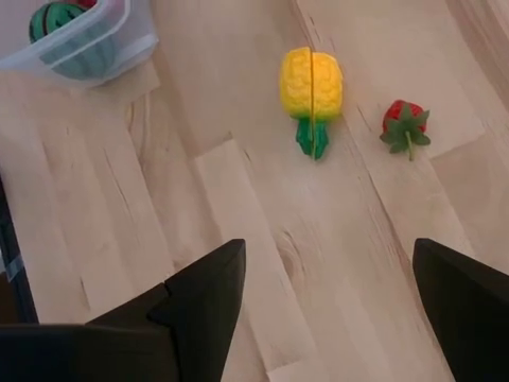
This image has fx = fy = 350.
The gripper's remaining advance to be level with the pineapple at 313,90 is 0.160 metres.
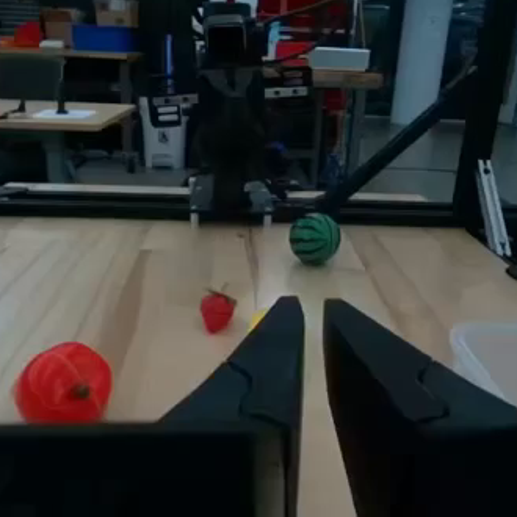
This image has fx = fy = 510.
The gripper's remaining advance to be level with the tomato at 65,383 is 0.171 metres.
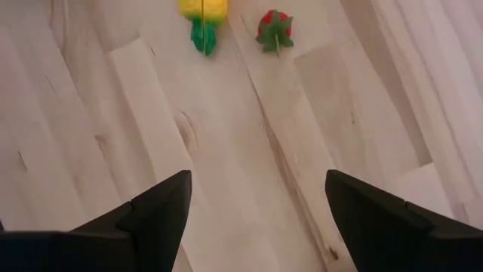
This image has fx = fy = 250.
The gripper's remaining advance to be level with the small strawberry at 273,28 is 0.150 metres.
